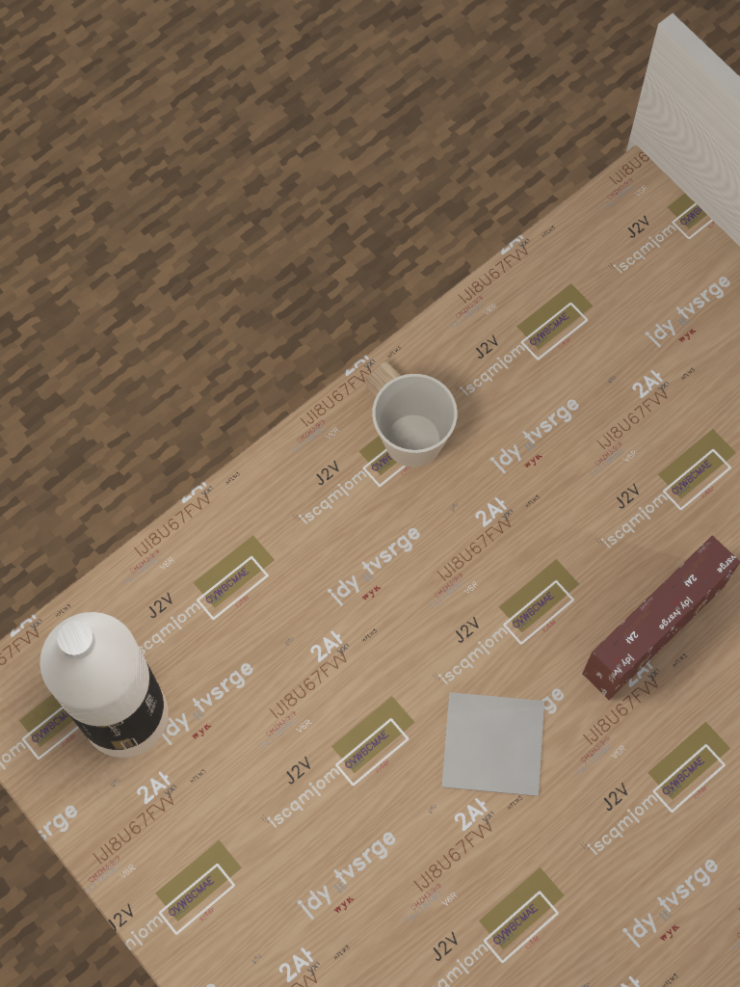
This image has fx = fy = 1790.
* **depth of the box at pixel (660, 617):** 175 centimeters
* **range the box at pixel (660, 617) to the point at (136, 718):** 52 centimeters
* **straight-line distance the cup at pixel (414, 418) to the point at (344, 358):** 105 centimeters
